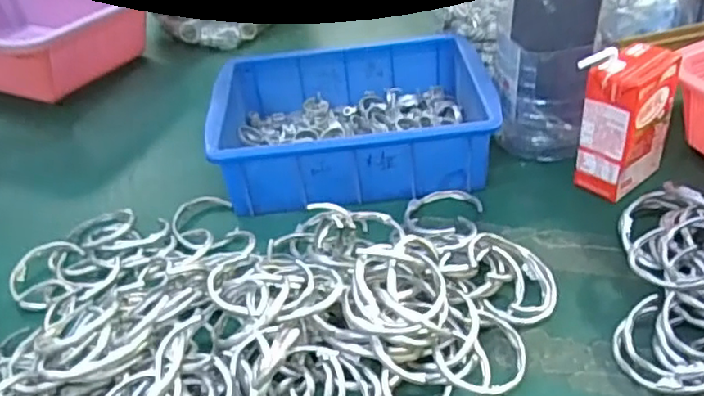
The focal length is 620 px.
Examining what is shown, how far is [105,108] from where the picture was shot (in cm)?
72.8

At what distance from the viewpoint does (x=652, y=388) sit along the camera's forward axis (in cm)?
36.8

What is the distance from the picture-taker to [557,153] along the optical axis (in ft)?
1.836

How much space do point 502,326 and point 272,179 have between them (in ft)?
0.720

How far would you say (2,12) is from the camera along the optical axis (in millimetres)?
878

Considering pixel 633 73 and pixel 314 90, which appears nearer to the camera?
pixel 633 73

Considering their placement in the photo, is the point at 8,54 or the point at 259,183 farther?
the point at 8,54

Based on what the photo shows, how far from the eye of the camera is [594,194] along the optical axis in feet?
1.691

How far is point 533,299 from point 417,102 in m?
0.252

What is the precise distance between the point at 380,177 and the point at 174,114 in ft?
0.948

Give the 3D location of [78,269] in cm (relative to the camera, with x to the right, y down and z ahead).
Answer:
(-21.6, 5.7, 49.3)

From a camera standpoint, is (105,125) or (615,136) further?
(105,125)

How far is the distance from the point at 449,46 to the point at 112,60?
16.45 inches

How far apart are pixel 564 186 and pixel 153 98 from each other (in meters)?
0.471

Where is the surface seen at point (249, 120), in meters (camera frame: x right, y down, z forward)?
(-0.106, -0.080, 0.642)

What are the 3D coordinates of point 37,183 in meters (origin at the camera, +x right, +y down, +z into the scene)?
(-0.305, -0.014, 0.605)

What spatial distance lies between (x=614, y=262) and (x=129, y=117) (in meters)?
0.524

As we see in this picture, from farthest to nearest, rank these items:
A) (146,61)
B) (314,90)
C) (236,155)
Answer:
(146,61), (314,90), (236,155)

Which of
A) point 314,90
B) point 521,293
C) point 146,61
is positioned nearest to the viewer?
point 521,293

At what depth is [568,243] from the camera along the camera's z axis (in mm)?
479

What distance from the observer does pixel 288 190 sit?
1.718ft

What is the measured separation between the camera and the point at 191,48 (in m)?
0.823

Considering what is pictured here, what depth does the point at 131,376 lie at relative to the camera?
369mm
